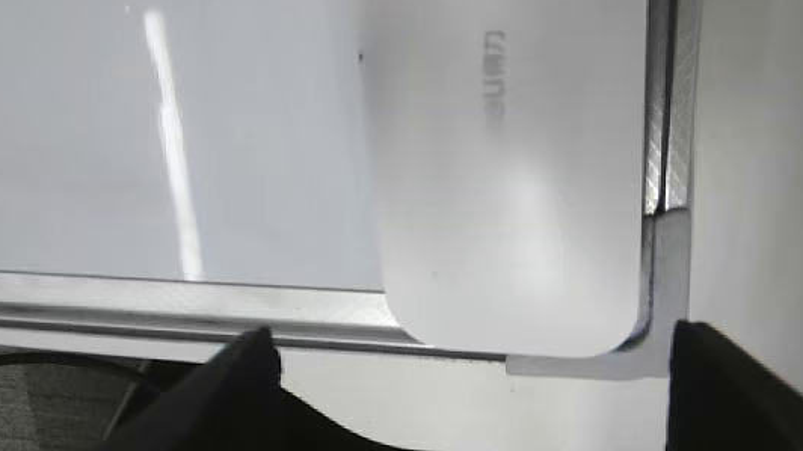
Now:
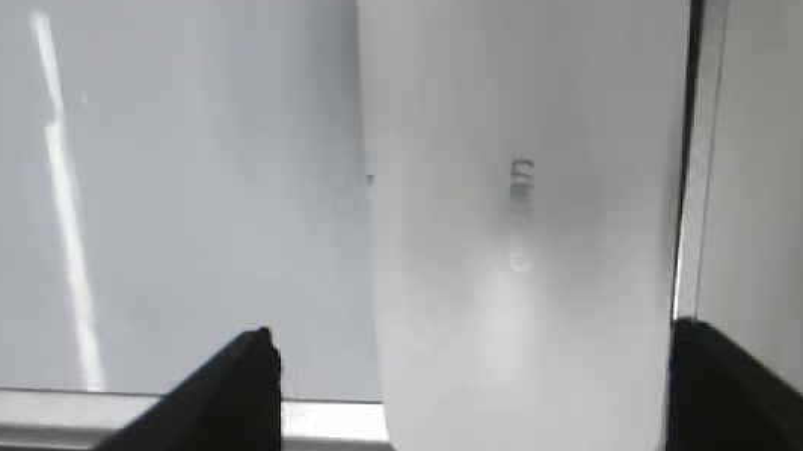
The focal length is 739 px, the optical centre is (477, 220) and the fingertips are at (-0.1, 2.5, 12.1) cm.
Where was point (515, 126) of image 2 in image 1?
out of view
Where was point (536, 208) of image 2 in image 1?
[509, 80]
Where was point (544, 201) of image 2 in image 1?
[516, 74]
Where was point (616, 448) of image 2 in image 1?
[599, 324]
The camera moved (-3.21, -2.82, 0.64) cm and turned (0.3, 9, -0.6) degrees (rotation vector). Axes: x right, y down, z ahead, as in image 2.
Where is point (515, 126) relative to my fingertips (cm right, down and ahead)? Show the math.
Match in image 1: out of view, so can't triangulate
Depth ≈ 16.4 cm
Right of the camera = (x - centre x) · depth / focal length = (515 - 477) · 16.4 / 739 = 0.8 cm
Down from the camera = (y - centre y) · depth / focal length = (126 - 220) · 16.4 / 739 = -2.1 cm
From the fingertips = (right, down, depth) - fingertips = (0.8, -2.1, 16.4) - (-0.1, 2.5, 12.1) = (0.9, -4.6, 4.3) cm
Between the fingers? no
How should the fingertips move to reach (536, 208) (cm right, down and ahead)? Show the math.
Match in image 1: (509, 80)
Lens distortion: small
Corrected for the turn = (509, 80) rotated by (-0.3, -9, 0.6) degrees = (394, 83)
Disparity in x = 394 - 536 = -142 px
Pixels from centre = 394 - 477 = -83 px
Depth = (focal length · move right - pixels from centre · move ahead) / disparity = (739 · (-3.21) - (-83) · 0.64) / (-142) = (-2372.19 - (-53.12)) / (-142) = -2319.07 / (-142) = 16.3 cm
Right of the camera = (x - centre x) · depth / focal length = (536 - 477) · 16.3 / 739 = 1.3 cm
Down from the camera = (y - centre y) · depth / focal length = (208 - 220) · 16.3 / 739 = -0.3 cm
From the fingertips = (right, down, depth) - fingertips = (1.3, -0.3, 16.3) - (-0.1, 2.5, 12.1) = (1.4, -2.8, 4.2) cm
Between the fingers? no
